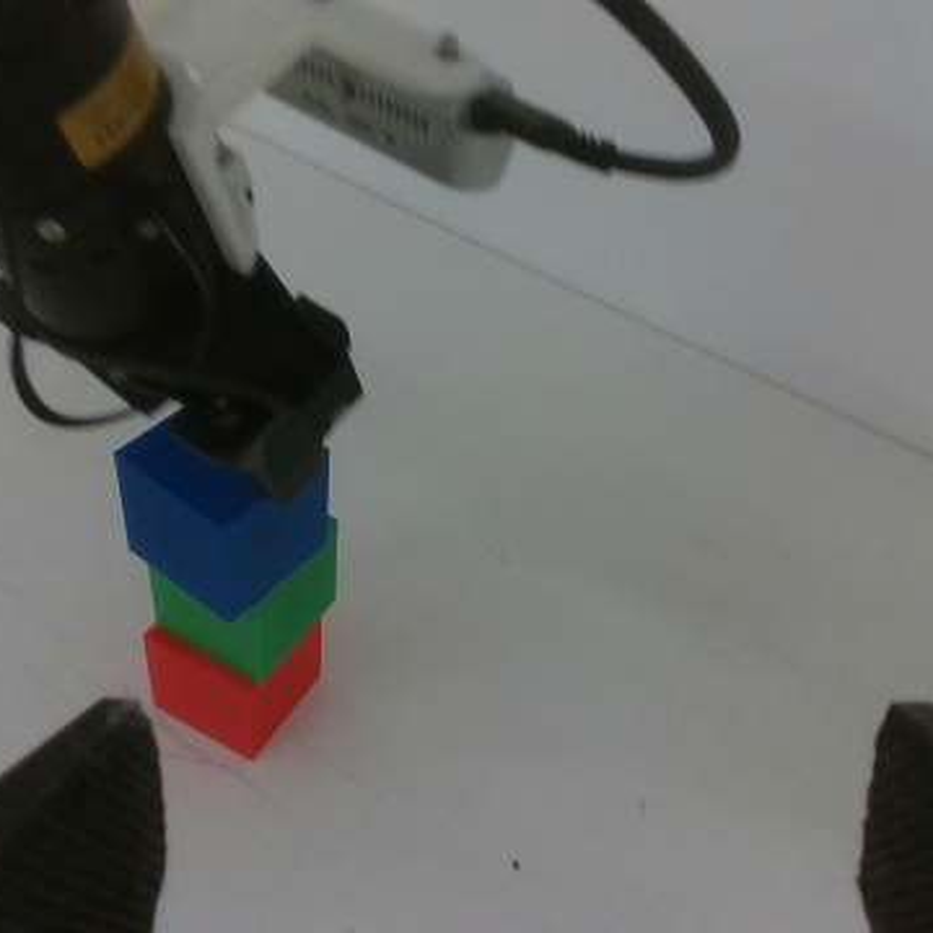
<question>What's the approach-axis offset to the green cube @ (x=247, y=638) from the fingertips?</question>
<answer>around 0.287 m</answer>
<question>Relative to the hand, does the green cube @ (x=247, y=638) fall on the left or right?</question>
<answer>left</answer>
